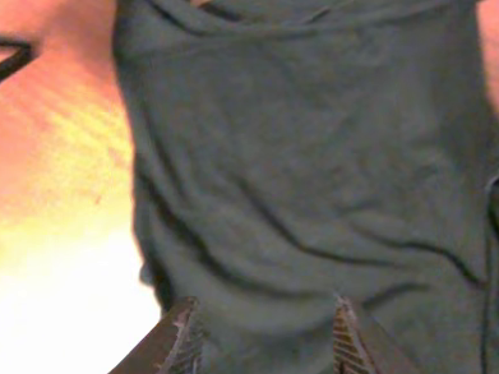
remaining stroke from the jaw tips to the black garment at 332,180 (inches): 9.4
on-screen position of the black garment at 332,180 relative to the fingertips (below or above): above
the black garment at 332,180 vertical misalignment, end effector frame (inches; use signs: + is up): -2.9
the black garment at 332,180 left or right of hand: right
